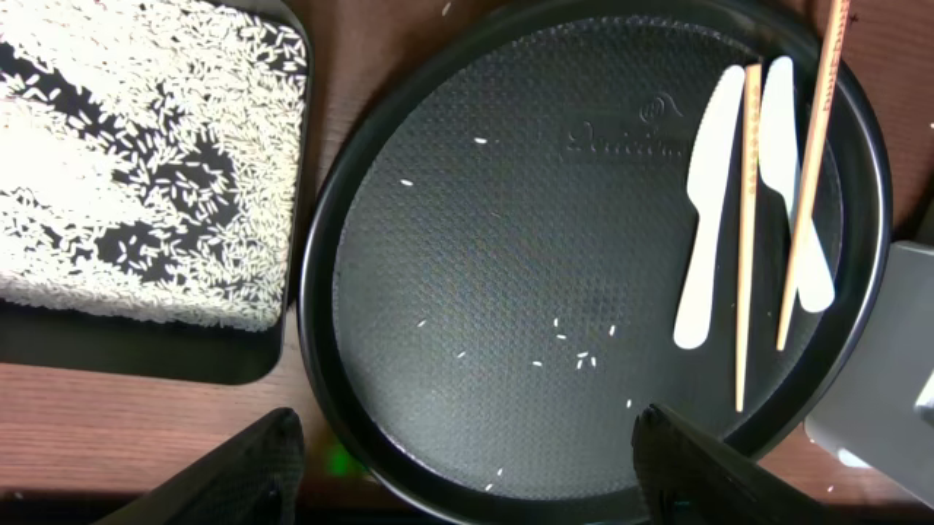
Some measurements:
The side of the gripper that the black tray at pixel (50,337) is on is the left.
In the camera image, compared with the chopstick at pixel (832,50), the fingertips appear lower.
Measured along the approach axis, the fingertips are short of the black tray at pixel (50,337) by 13 cm.
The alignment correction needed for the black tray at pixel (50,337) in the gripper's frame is 21 cm left and 7 cm down.
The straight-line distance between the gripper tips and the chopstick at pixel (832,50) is 27 cm.
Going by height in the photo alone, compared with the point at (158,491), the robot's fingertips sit higher.
